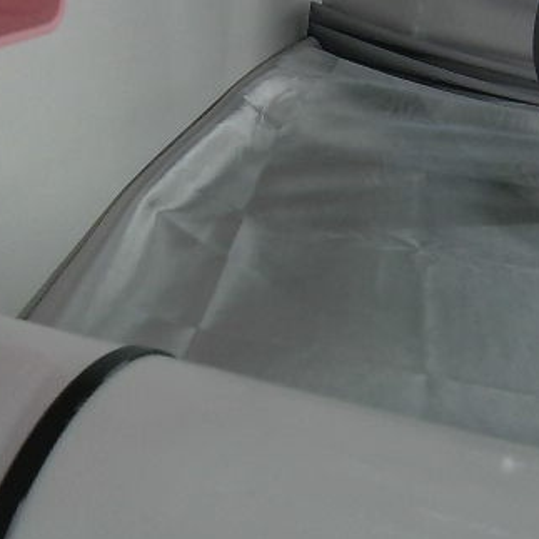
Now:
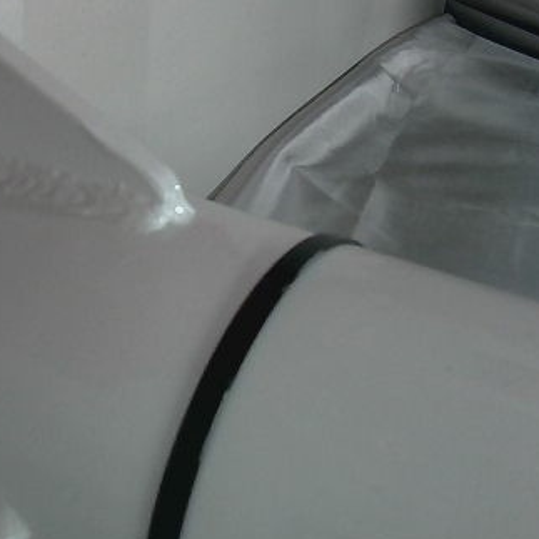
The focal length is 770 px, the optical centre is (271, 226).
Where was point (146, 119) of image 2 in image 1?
out of view
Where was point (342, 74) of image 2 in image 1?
[206, 111]
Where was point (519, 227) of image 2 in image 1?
[382, 252]
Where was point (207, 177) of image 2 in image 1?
[67, 234]
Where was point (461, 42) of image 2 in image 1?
[324, 66]
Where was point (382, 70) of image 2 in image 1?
[246, 103]
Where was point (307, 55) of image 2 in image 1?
[165, 100]
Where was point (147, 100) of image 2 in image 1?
out of view
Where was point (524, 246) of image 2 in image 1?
[387, 270]
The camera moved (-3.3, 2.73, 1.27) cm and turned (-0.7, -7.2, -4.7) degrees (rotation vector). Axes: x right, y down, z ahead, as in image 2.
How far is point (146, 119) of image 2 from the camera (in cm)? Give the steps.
Match in image 1: out of view, so can't triangulate
Depth by eye ≈ 49.0 cm
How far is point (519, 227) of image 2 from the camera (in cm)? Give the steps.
Match in image 1: (382, 252)
Lens distortion: small
Without the rotation = (382, 252) rotated by (0.7, 7.2, 4.7) degrees = (481, 256)
Parallax in x = 481 − 519 = -38 px
Pixels from centre = 481 − 271 = 210 px
Depth = (focal length × move right − pixels from centre × move ahead) ÷ parallax = (770 × (-3.3) − 210 × 1.27) ÷ (-38) = (-2541 − 266.7) ÷ (-38) = -2807.7 ÷ (-38) = 73.9 cm
